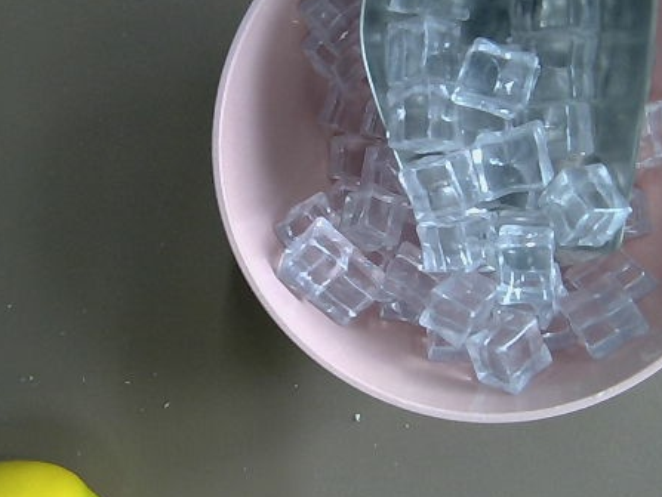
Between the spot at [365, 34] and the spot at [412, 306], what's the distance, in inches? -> Approximately 4.3 in.
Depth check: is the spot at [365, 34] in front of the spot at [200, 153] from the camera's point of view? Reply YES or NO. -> YES.
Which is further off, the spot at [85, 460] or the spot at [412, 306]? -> The spot at [85, 460].
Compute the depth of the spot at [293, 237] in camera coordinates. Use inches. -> I'd estimate 11.5 in.
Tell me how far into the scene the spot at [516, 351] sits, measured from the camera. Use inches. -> Maybe 10.7 in.
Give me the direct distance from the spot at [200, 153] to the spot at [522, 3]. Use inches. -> It's about 6.7 in.
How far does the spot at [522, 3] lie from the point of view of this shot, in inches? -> Its depth is about 10.1 in.
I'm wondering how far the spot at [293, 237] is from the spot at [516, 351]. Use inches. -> The distance is about 4.0 in.
